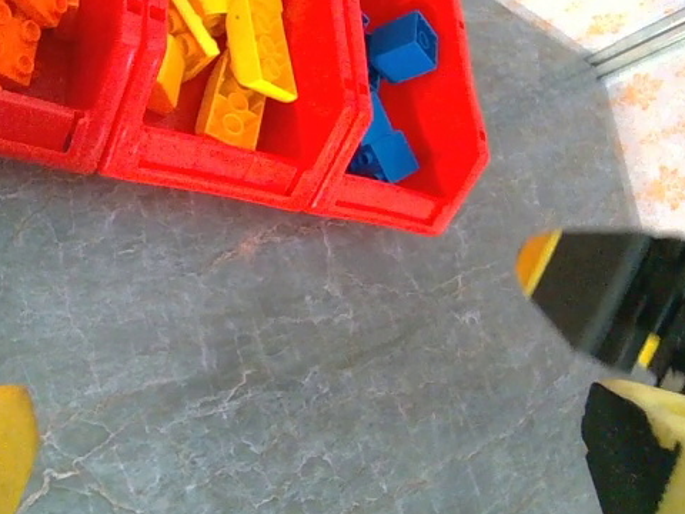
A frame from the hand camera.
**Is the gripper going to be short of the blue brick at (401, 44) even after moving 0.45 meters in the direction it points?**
no

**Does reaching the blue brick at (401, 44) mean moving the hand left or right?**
right

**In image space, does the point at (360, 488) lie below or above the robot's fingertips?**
below

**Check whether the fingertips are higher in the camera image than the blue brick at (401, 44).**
no

